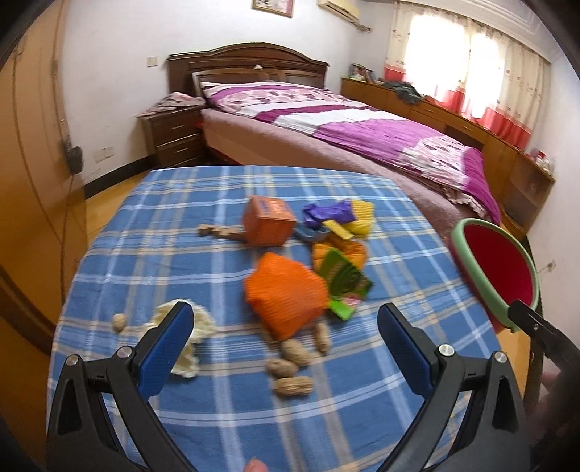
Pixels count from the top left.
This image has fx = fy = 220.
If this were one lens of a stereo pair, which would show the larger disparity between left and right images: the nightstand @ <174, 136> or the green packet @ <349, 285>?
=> the green packet
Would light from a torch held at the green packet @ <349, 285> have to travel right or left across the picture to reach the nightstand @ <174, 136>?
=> left
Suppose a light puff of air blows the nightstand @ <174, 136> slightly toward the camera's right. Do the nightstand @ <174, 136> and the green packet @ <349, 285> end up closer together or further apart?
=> closer together
